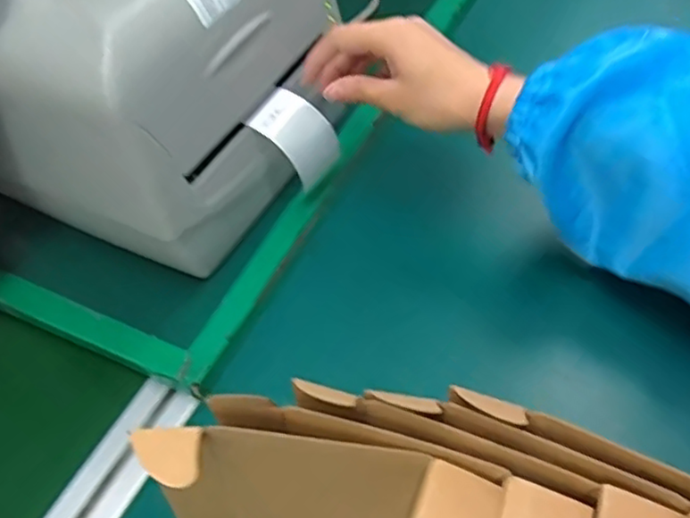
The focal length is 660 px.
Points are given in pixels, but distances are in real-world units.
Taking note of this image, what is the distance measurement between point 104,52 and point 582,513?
0.959 feet

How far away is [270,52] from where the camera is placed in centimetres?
43.1

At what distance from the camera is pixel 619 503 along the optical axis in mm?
205

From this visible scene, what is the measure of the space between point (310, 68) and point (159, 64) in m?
0.104

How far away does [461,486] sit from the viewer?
0.716 feet

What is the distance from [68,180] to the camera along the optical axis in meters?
0.405

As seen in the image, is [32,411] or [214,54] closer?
[214,54]

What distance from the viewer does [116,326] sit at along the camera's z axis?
1.404 ft

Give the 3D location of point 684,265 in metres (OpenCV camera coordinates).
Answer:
(0.172, 0.003, 0.337)

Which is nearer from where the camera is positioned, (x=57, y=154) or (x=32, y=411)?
(x=57, y=154)

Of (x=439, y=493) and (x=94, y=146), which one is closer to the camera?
(x=439, y=493)

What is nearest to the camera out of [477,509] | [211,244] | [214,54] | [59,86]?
[477,509]

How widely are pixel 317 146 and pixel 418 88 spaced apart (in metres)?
0.087

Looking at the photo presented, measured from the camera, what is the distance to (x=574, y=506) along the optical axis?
0.691ft

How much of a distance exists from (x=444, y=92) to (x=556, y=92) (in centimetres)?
6.3

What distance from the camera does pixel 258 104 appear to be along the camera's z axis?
433mm

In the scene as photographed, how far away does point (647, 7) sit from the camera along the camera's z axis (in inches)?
27.24

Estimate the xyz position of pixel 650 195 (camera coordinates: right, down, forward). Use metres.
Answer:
(0.158, -0.033, 0.341)

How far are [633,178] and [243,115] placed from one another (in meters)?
0.236

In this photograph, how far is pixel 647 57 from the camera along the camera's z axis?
338 millimetres

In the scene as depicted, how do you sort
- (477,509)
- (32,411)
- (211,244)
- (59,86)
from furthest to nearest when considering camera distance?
(32,411)
(211,244)
(59,86)
(477,509)

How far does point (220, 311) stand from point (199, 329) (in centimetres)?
1.8

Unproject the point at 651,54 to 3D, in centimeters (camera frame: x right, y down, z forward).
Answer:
(15.7, -10.5, 33.8)
